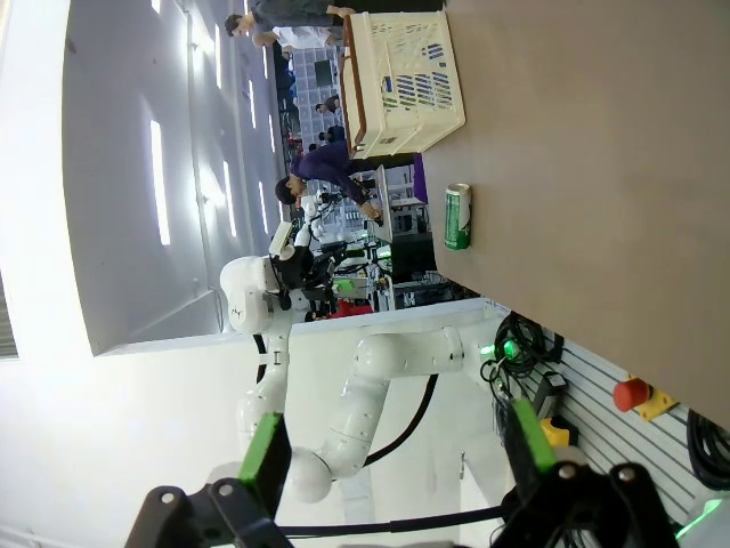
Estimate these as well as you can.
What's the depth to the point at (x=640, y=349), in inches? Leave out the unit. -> 13.8
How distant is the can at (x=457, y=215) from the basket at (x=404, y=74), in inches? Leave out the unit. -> 10.7
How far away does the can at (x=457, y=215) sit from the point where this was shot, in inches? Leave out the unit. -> 29.4
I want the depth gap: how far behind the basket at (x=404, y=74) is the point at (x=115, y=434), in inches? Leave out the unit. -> 19.1
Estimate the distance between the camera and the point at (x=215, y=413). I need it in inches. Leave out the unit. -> 44.2
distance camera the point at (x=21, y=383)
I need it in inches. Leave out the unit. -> 45.5
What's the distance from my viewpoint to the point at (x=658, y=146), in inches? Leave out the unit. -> 11.2
